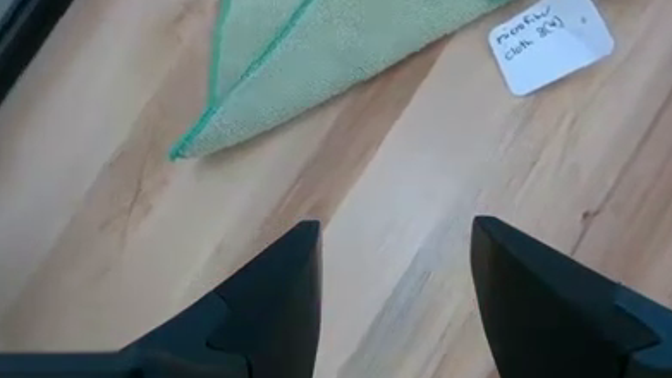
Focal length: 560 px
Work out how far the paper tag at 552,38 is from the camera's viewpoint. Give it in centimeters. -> 26.0 centimeters or so.
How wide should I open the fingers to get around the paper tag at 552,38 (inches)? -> Around 2.0 inches, I'd say.
